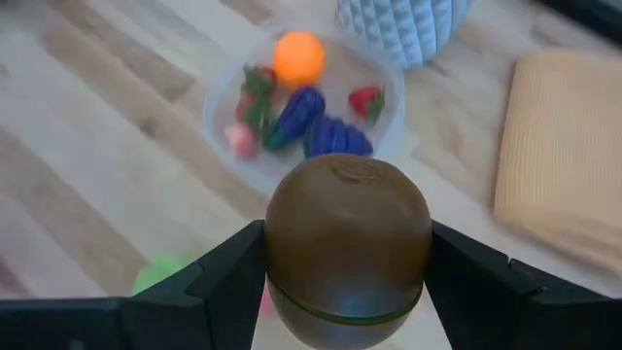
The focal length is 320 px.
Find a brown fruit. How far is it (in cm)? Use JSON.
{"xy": [347, 246], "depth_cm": 8.2}
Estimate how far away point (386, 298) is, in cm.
8.5
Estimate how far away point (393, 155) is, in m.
0.322
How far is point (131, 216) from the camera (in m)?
0.311
